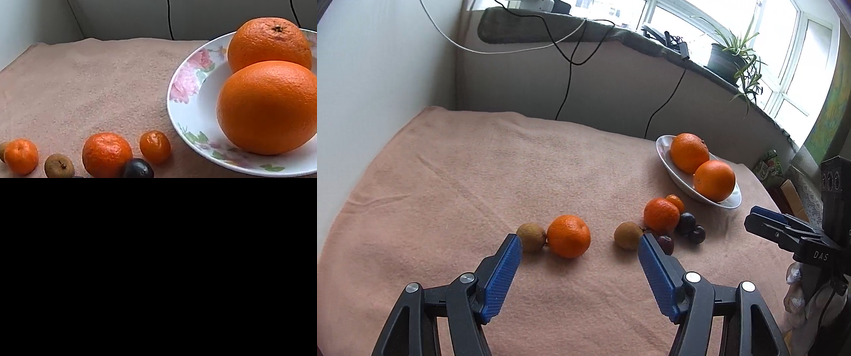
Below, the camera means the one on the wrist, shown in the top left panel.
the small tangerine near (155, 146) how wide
24 mm
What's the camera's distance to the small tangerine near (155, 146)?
205 mm
